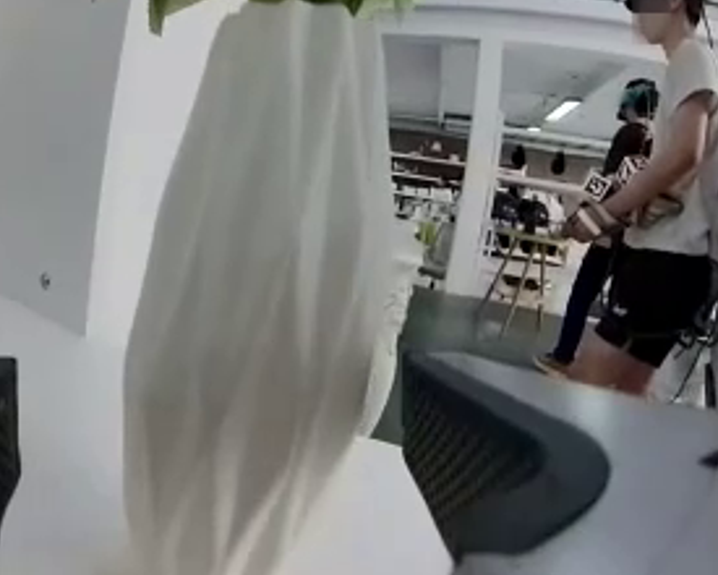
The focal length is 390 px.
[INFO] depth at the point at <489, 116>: 392.1 cm
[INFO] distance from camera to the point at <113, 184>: 27.8 cm
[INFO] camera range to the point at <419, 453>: 9.4 cm
